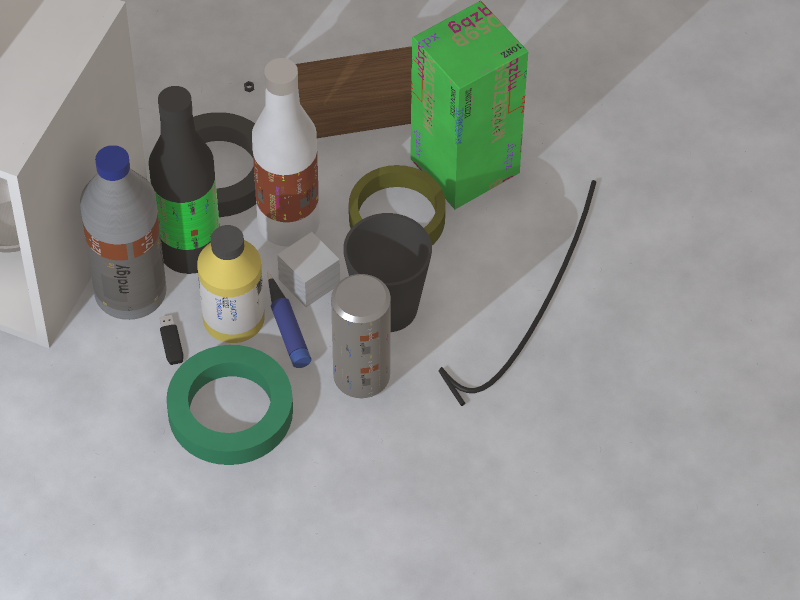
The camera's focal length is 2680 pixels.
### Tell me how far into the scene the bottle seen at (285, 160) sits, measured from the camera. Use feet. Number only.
8.1

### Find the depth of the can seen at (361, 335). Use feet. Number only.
7.8

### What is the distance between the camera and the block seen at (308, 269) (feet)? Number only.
8.2

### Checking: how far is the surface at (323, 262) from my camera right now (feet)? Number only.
8.3

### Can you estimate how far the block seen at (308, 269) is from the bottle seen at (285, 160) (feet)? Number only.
0.4

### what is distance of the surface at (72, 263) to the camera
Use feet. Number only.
8.2

